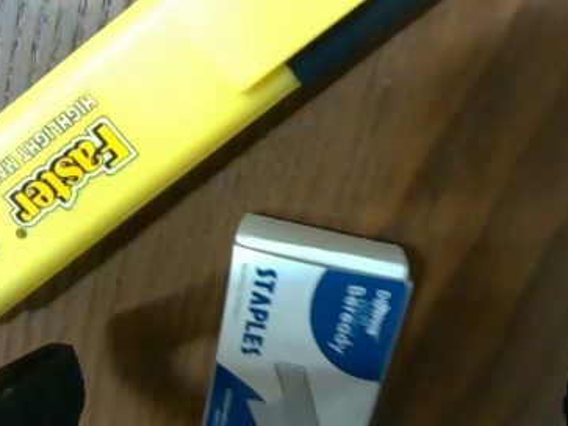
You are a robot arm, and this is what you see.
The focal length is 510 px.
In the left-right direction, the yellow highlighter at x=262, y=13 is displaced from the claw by 0.7 centimeters to the left.
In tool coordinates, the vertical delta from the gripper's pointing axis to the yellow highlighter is 6.4 centimeters up.
